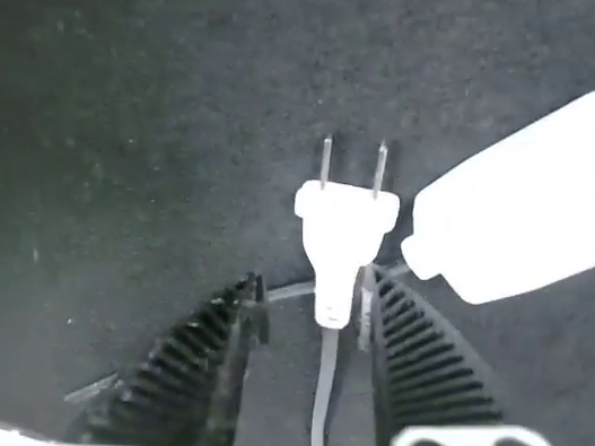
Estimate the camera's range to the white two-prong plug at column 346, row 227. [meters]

0.135

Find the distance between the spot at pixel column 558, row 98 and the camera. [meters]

0.117

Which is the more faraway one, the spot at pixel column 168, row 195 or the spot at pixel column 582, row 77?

spot at pixel column 168, row 195

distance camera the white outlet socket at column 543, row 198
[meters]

0.124

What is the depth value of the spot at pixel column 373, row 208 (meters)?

0.133

